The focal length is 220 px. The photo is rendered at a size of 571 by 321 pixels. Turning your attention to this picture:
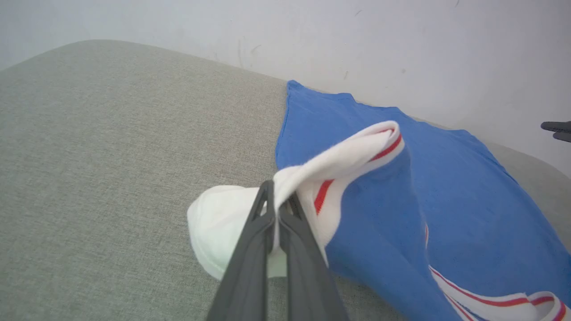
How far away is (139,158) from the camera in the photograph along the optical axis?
19.5 centimetres

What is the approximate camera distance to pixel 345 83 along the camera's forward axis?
1.834 feet

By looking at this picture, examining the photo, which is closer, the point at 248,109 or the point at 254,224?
the point at 254,224

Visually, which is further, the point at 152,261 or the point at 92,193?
the point at 92,193

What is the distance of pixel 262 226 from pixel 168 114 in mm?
222

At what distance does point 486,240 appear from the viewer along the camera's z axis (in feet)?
0.676

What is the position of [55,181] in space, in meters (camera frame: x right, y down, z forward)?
(-0.178, 0.019, 0.166)

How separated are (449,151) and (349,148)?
0.298 meters

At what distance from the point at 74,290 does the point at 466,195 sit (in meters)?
0.359

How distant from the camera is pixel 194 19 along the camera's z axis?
49.9cm

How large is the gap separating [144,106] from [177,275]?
0.193 meters

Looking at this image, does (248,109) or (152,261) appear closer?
(152,261)

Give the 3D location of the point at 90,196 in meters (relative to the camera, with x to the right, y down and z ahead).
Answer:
(-0.147, 0.030, 0.164)

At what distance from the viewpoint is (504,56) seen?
0.466 meters

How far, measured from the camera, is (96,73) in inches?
11.21

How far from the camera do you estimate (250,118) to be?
0.884 feet

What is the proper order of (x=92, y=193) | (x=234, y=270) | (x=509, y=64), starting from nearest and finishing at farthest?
1. (x=234, y=270)
2. (x=92, y=193)
3. (x=509, y=64)

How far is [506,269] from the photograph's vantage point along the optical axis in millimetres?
188

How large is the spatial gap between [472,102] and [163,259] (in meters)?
0.726

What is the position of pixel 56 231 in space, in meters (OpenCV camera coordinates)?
(-0.155, 0.051, 0.144)

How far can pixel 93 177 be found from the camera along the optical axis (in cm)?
17.4

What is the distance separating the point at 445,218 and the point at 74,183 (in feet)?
1.092

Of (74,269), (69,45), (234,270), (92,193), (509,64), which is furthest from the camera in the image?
(509,64)
